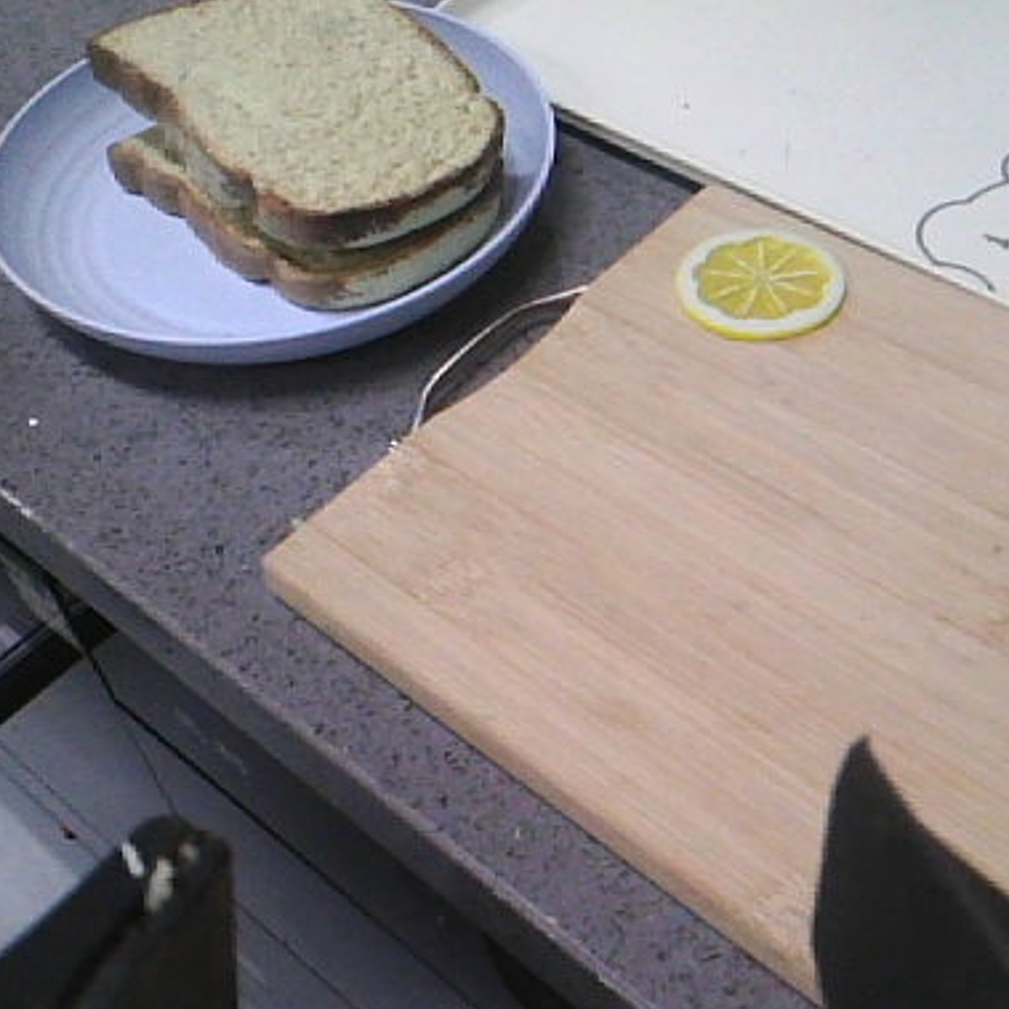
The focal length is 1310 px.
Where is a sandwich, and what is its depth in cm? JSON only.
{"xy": [323, 142], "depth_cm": 47.3}
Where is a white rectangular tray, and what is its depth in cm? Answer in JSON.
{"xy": [957, 102], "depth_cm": 55.2}
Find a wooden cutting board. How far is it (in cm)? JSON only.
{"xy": [672, 563], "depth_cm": 39.1}
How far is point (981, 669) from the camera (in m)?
0.36
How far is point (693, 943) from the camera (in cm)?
33.4
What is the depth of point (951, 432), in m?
0.42
